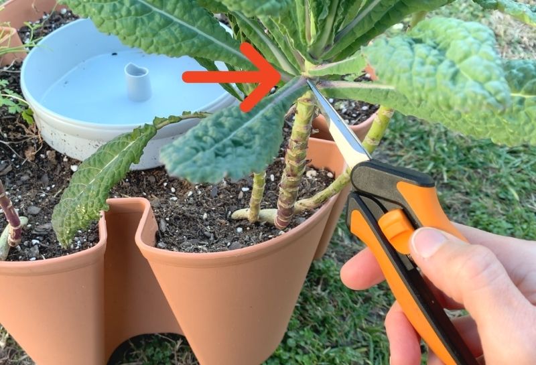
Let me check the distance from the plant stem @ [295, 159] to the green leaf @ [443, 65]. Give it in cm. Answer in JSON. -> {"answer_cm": 18.8}
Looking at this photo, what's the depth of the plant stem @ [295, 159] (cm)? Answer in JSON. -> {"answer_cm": 66.0}
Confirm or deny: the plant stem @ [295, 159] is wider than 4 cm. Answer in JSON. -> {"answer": false}
